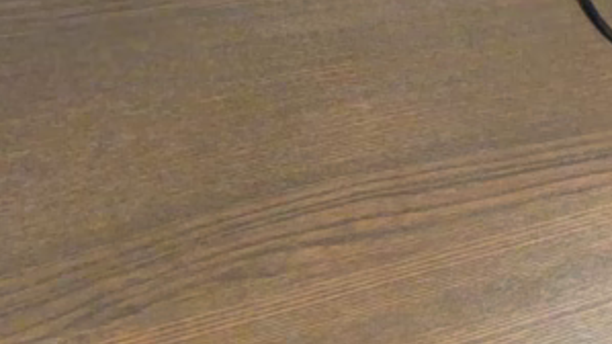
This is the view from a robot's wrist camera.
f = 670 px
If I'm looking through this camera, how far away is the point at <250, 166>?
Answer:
~377 millimetres
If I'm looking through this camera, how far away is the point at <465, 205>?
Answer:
~388 millimetres
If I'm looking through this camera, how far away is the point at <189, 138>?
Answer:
~378 millimetres
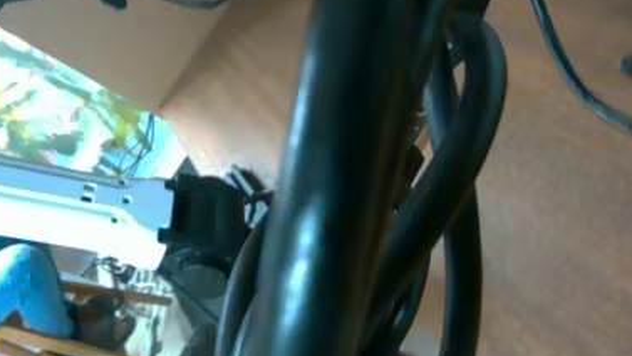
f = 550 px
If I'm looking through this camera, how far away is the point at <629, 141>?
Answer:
~395 millimetres
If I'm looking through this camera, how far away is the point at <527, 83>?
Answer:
~470 millimetres
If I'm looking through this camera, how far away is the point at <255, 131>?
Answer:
~723 millimetres
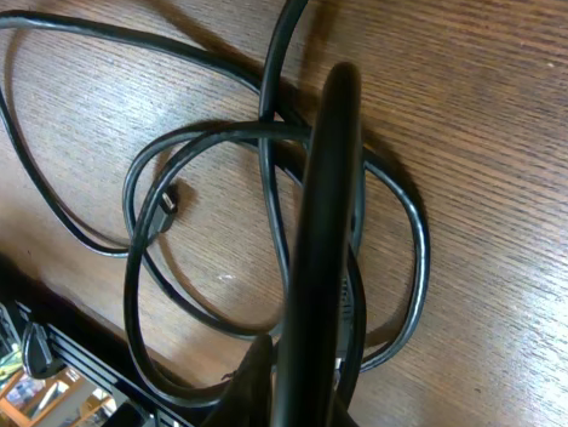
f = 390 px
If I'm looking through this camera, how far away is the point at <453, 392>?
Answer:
~171 millimetres
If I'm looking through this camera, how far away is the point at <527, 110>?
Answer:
~107 millimetres
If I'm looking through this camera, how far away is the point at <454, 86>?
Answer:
~113 millimetres
